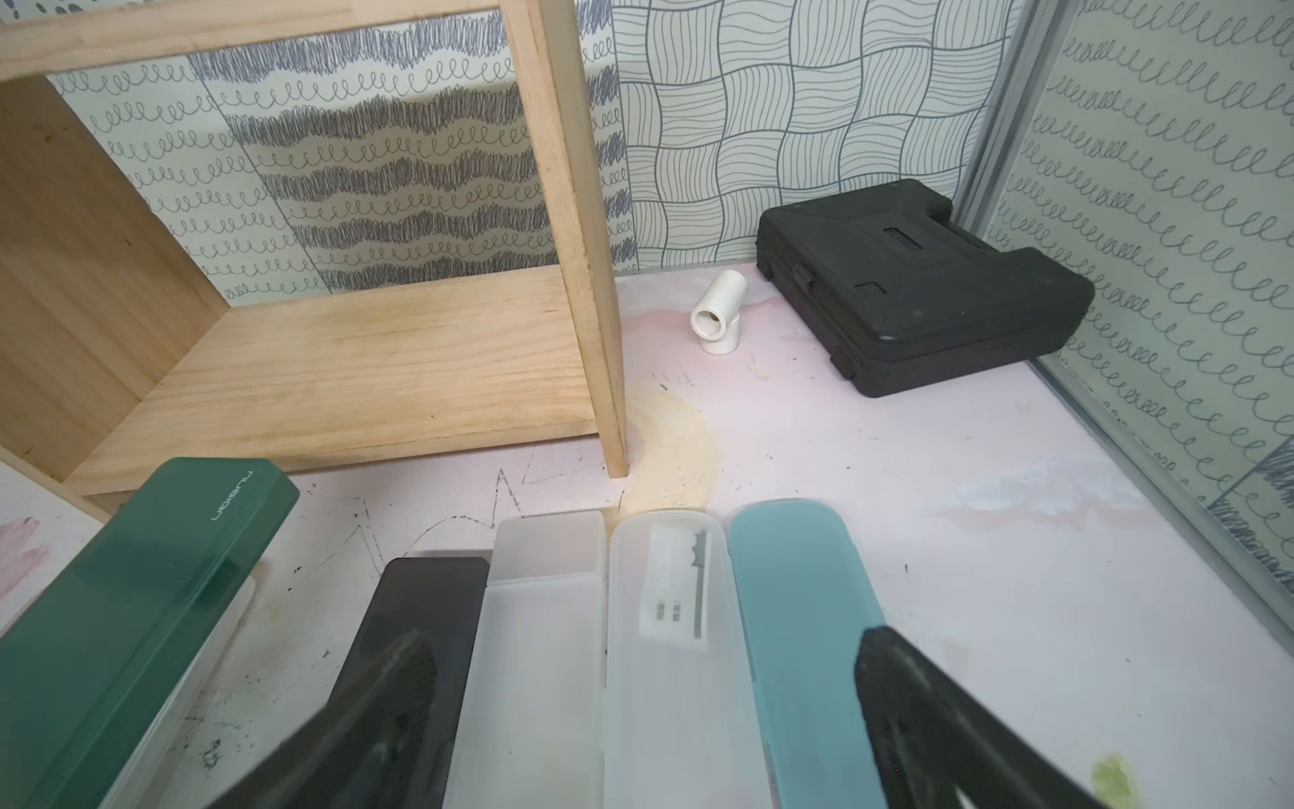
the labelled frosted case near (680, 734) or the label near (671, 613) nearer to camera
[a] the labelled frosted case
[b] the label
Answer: [a] the labelled frosted case
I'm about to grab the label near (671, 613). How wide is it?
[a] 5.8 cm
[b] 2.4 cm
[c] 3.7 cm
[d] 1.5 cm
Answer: [c] 3.7 cm
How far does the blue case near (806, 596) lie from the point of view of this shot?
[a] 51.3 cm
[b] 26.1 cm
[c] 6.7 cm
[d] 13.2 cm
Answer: [b] 26.1 cm
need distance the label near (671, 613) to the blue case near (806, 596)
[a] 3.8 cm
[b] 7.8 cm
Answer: [b] 7.8 cm
